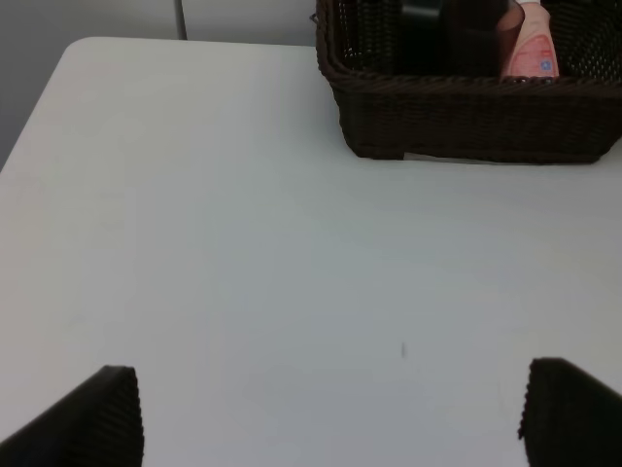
What's the range from the camera to the spot at pixel x=273, y=296? Tell me briefly. Roughly 44 centimeters from the viewpoint.
Now determine: the spot at pixel x=169, y=160 or the spot at pixel x=263, y=280, which is farther from the camera? Answer in a sentence. It would be the spot at pixel x=169, y=160.
The spot at pixel x=66, y=64 — depth? Tell me briefly. Estimated at 61 centimeters.
Which of the two, the spot at pixel x=565, y=52 or the spot at pixel x=584, y=179, is further from the camera? Answer in a sentence. The spot at pixel x=565, y=52 sits farther back.
In this picture, how far from the camera is the spot at pixel x=147, y=205? Answer in a sentence. It's roughly 50 centimeters from the lens.
